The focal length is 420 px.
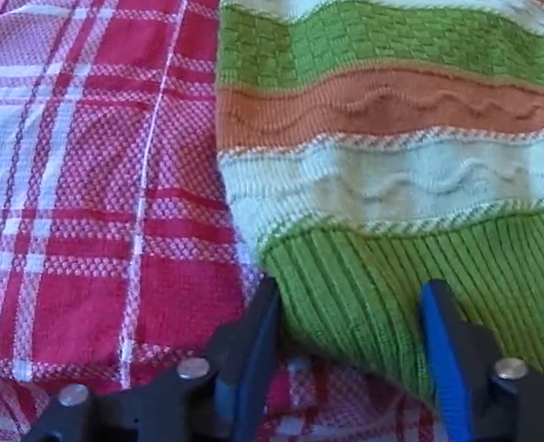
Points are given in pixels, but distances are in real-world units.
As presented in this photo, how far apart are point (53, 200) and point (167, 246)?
4.7 cm

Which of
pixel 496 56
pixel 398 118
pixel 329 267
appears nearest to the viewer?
pixel 329 267

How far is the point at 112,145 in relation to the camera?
145mm

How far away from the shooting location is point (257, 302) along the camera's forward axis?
10.5 cm

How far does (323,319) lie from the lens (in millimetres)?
108

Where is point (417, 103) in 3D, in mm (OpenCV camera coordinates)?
(59, -48, 158)

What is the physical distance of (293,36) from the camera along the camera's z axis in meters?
0.176

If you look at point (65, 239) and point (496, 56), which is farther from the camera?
point (496, 56)

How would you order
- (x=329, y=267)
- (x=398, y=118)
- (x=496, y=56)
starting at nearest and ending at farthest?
(x=329, y=267), (x=398, y=118), (x=496, y=56)

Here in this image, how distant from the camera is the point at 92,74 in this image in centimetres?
15.6

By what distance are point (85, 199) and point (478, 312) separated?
0.459ft

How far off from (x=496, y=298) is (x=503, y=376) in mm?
67

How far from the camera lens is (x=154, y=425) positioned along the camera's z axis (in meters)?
0.065

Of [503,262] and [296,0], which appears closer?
[503,262]

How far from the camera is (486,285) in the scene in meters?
0.127

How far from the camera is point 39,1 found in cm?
16.8

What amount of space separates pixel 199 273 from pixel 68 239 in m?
0.048

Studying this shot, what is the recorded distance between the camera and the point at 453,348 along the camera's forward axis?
0.082 meters

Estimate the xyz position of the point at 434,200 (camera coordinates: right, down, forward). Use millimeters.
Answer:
(58, -7, 141)

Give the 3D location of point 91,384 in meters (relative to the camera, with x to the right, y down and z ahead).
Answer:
(-0.057, 0.050, 0.112)

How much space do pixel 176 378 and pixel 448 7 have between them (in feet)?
0.707
